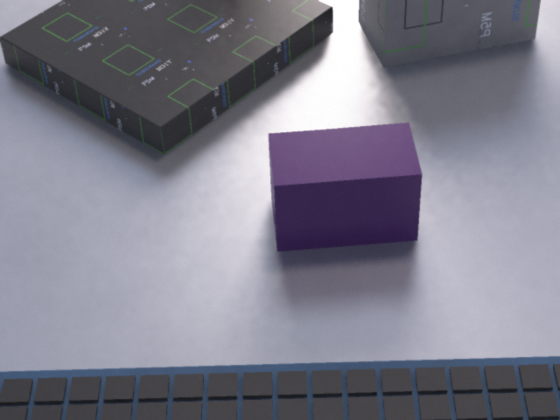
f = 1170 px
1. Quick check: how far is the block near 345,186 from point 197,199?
118 millimeters
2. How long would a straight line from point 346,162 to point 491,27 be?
226 millimeters
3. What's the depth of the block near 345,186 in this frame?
705 millimeters
